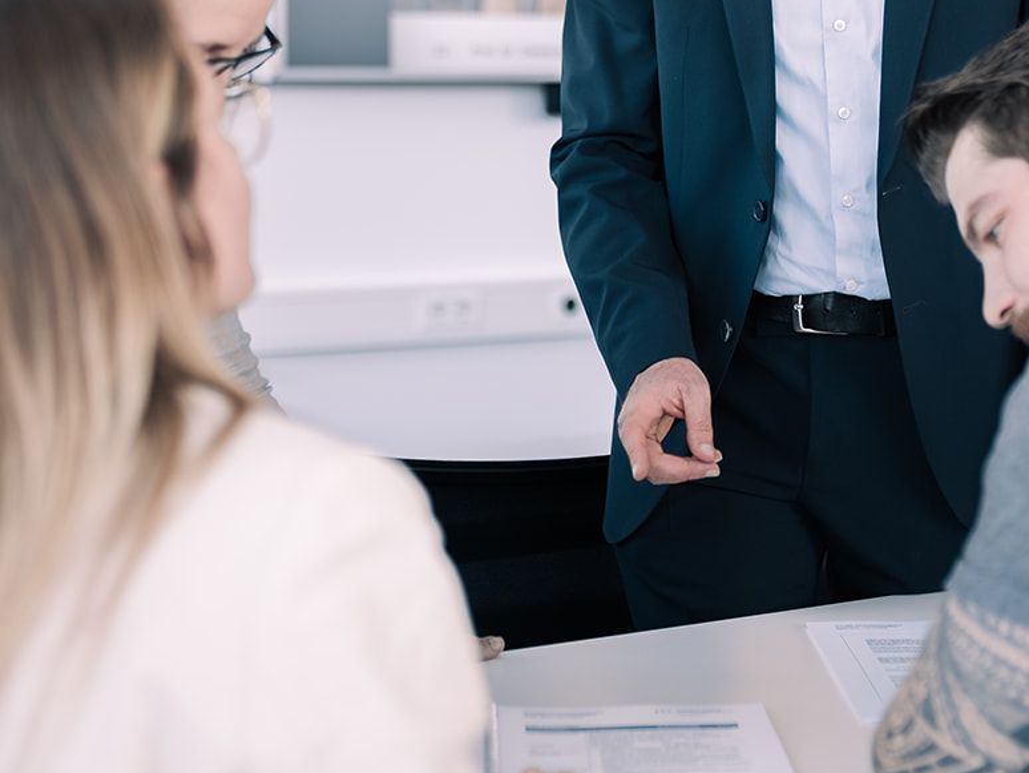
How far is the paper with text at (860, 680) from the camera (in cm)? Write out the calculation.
Endpoints: (806, 628), (929, 628)
True span ≈ 12.0 cm
Span in pixels = 929 - 806 = 123 px
Focal length ≈ 1640 px
Distance = focal length * true span / span in pixels = 1640 * 12.0 / 123 = 160.0 cm
